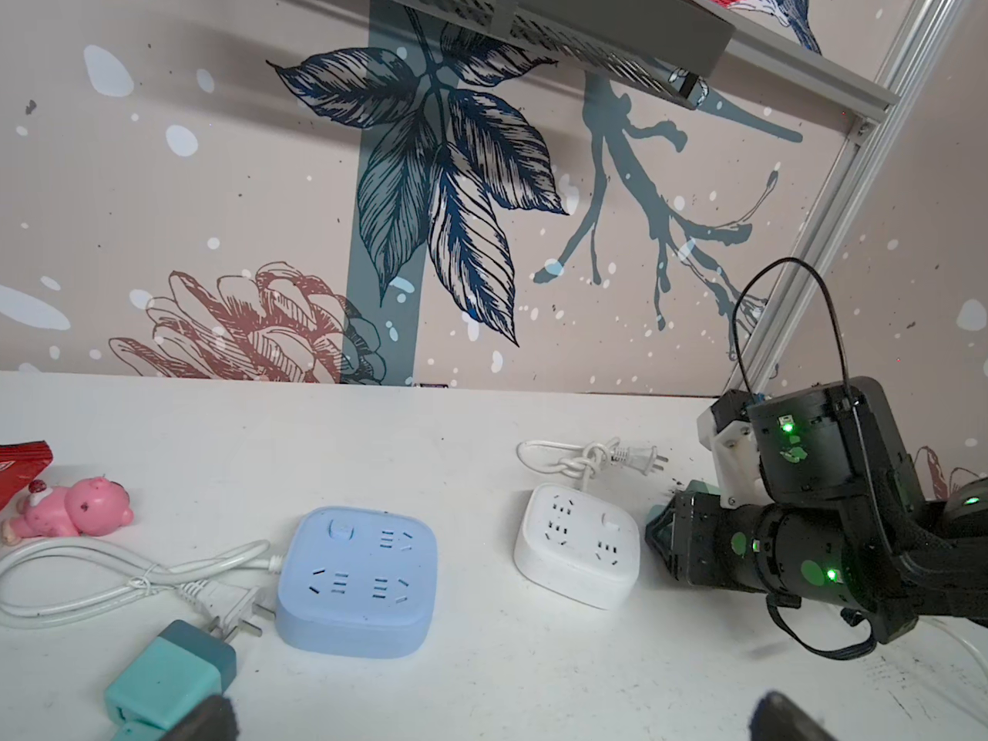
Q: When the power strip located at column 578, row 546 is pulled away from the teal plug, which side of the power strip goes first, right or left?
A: Right
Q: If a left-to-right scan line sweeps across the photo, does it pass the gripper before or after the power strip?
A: Before
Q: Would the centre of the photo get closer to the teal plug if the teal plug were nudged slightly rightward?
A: Yes
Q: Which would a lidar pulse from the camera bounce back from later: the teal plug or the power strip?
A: The power strip
